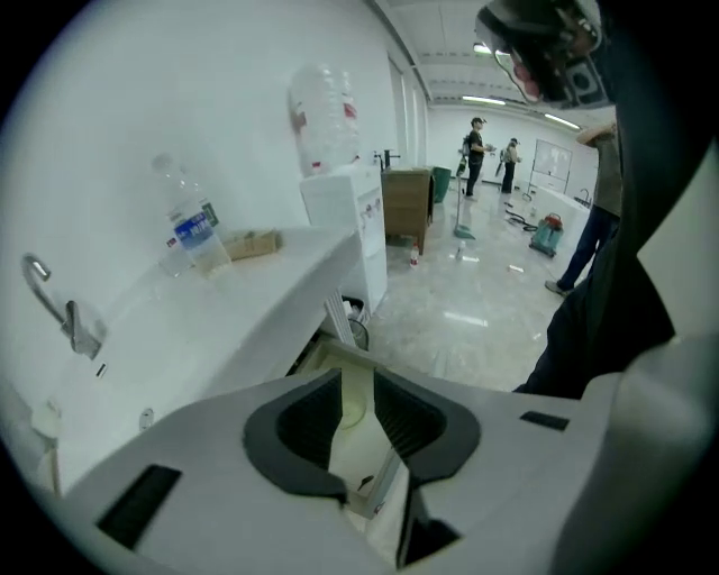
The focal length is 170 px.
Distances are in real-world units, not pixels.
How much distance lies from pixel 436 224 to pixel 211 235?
2.448 metres

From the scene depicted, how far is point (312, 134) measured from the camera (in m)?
0.551

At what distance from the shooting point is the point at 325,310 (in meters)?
0.311

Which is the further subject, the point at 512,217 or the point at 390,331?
the point at 512,217

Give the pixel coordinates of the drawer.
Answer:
[384, 484]

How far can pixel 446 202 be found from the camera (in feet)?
9.537

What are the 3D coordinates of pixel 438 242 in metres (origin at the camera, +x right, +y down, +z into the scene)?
(0.881, -0.511, 1.778)

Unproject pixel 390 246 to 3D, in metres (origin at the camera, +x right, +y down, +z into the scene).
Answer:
(0.326, -0.447, 1.807)

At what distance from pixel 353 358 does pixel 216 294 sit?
0.952 ft

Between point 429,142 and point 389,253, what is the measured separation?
171.45 inches

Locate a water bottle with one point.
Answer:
[194, 230]

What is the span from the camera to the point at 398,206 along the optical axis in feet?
4.524

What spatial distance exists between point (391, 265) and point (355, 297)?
65.8 cm

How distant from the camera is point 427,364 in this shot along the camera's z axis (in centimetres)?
83.6

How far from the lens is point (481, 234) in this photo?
185.1 cm

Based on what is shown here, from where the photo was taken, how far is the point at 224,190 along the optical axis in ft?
1.386

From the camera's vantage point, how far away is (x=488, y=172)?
3.795 m

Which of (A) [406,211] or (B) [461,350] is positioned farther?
(A) [406,211]

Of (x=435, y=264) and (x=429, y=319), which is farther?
(x=435, y=264)
